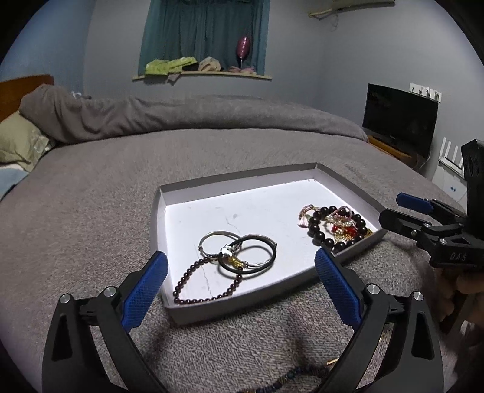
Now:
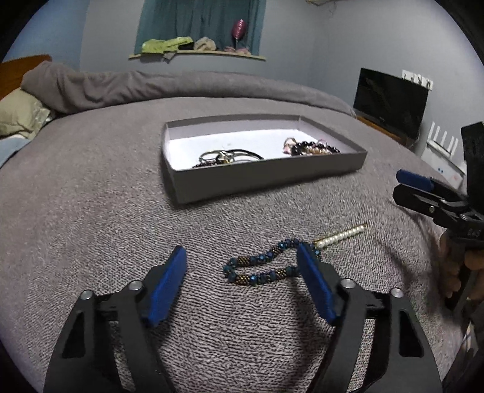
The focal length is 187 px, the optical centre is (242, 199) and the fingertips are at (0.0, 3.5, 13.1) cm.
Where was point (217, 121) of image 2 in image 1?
[221, 181]
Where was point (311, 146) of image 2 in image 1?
[332, 214]
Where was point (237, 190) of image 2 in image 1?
[244, 308]
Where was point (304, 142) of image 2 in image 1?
[323, 209]
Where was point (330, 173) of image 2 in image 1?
[352, 256]
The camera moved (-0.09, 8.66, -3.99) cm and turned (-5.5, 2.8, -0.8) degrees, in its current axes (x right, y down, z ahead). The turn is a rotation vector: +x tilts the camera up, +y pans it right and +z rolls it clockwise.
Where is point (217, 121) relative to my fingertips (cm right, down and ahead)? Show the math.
In image 1: (221, 181)
Lens distortion: too large to triangulate
Depth by eye ≈ 31.8 cm
Right of the camera ≈ -4.5 cm
Down from the camera ≈ -14.3 cm
From the fingertips = (right, down, depth) − fingertips = (-4.5, -14.3, 31.8) − (0.0, 3.5, 13.1) = (-4.5, -17.8, 18.7) cm
Between the fingers? no
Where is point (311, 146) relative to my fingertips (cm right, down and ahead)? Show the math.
In image 1: (332, 214)
Lens distortion: too large to triangulate
Depth by eye ≈ 29.2 cm
Right of the camera ≈ 11.7 cm
Down from the camera ≈ -9.1 cm
From the fingertips = (right, down, depth) − fingertips = (11.7, -9.1, 29.2) − (0.0, 3.5, 13.1) = (11.7, -12.6, 16.1) cm
Between the fingers? no
